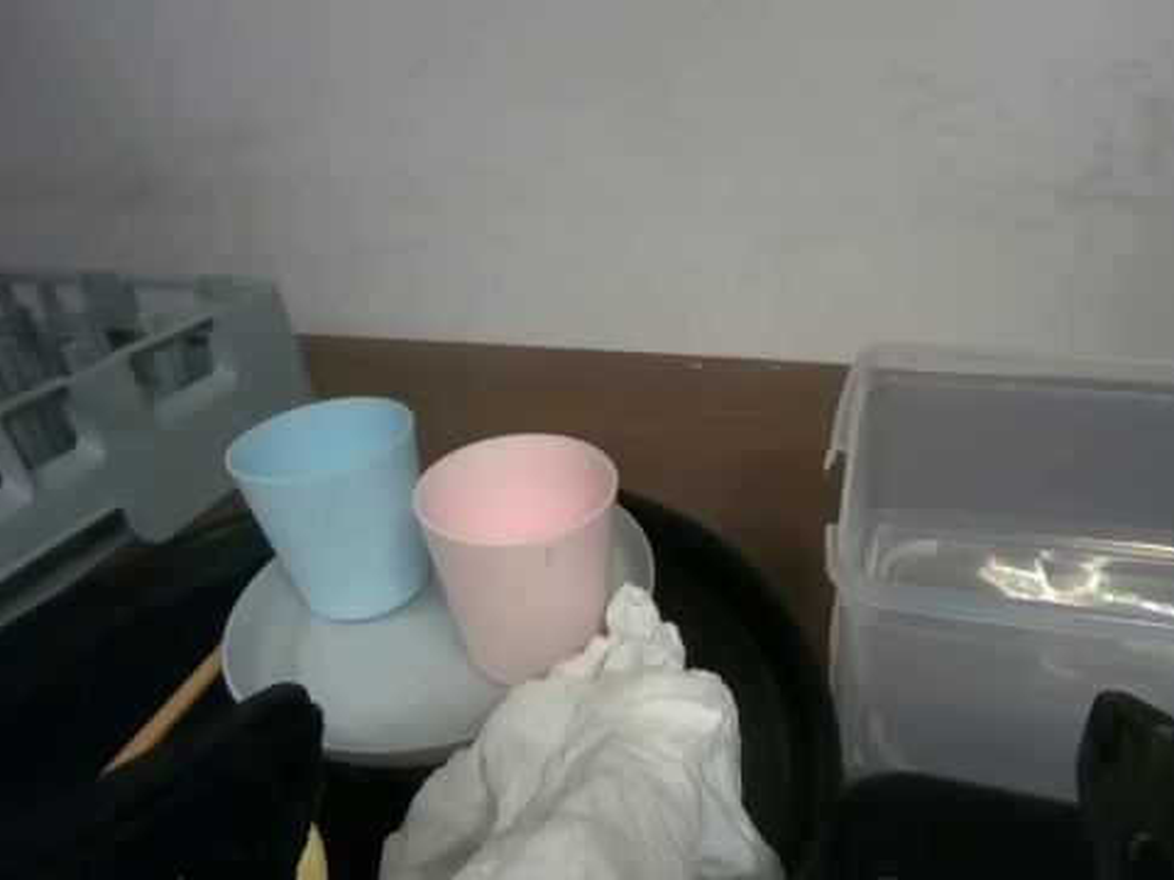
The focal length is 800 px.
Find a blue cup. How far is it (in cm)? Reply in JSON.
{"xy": [319, 512], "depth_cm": 32.3}
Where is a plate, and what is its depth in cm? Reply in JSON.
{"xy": [390, 675], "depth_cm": 33.6}
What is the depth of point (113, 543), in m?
0.414
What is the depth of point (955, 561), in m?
0.389
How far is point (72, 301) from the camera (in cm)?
56.2
